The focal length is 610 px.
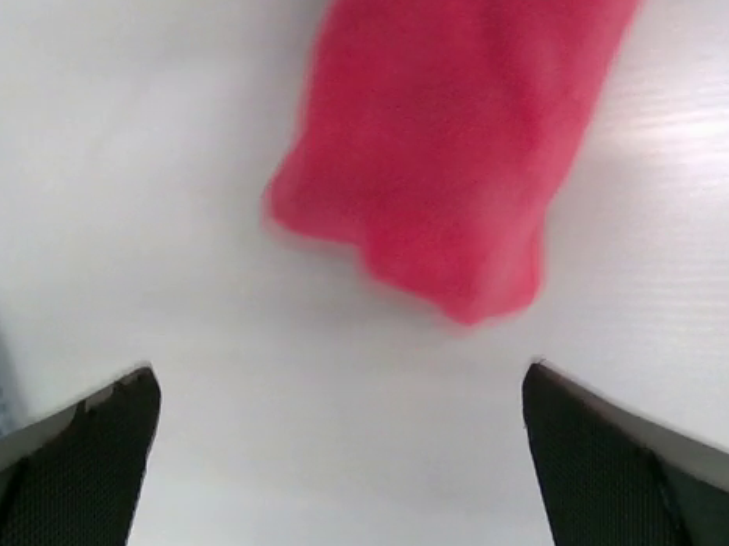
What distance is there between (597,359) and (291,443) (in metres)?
0.160

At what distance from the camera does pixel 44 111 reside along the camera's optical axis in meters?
0.330

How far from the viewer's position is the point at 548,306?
0.271 m

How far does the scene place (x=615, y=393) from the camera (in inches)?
10.68

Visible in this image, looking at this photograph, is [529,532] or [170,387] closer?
[529,532]

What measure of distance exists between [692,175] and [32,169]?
1.054 ft

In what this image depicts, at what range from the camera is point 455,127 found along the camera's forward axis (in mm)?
211

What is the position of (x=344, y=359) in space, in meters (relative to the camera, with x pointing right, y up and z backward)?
(-0.010, -0.042, -0.308)

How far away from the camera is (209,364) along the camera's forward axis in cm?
33.5

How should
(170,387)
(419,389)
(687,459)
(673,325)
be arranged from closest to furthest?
1. (687,459)
2. (673,325)
3. (419,389)
4. (170,387)

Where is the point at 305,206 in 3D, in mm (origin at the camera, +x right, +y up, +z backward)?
(-23, 25, -241)

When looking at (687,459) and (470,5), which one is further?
(470,5)

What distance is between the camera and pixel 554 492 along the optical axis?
134 millimetres

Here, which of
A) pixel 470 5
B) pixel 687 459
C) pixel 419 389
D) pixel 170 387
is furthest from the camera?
pixel 170 387

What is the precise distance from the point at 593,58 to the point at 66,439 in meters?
0.187

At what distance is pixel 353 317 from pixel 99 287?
150 millimetres

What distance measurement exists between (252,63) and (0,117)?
0.157 m

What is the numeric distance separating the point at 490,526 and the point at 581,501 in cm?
20.4

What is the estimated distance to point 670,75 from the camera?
0.237 meters

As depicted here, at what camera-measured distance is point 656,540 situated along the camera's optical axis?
0.090 m

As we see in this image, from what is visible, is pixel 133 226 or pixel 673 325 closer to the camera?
pixel 673 325

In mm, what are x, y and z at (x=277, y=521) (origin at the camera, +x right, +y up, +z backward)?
(-49, -139, -347)

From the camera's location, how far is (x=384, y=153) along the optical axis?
8.71 inches
